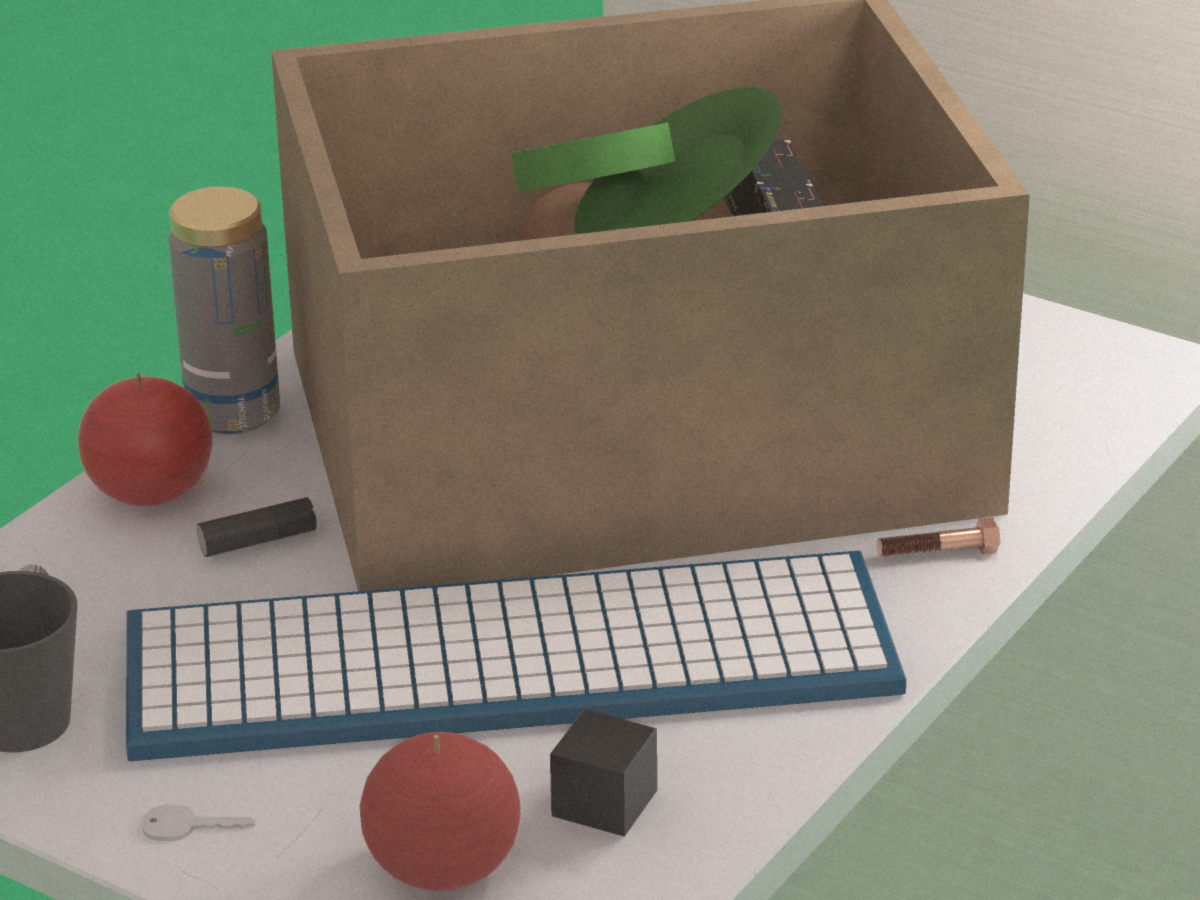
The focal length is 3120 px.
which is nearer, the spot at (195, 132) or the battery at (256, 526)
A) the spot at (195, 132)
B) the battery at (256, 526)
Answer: B)
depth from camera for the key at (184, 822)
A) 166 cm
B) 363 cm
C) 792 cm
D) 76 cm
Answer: A)
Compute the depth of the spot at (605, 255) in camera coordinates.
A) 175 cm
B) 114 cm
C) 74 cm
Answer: A)
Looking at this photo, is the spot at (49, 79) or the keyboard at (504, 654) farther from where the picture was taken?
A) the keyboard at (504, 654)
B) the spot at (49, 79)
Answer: B)
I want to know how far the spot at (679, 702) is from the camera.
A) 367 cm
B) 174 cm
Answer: B)
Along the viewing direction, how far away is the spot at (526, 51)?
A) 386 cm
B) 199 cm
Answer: B)
